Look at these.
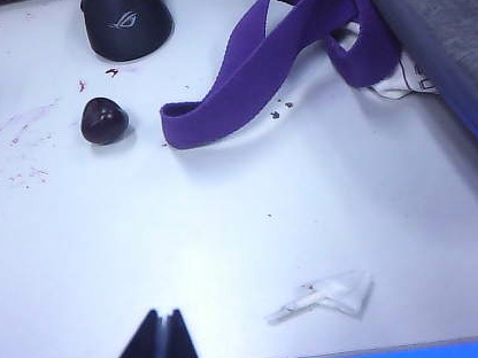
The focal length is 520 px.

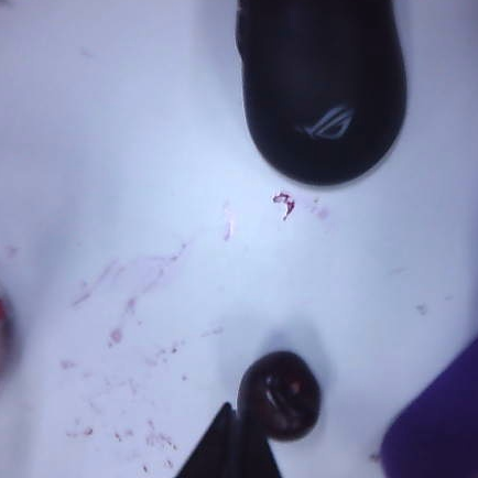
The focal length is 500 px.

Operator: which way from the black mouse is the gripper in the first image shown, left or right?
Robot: right
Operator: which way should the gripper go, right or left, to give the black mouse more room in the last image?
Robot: left
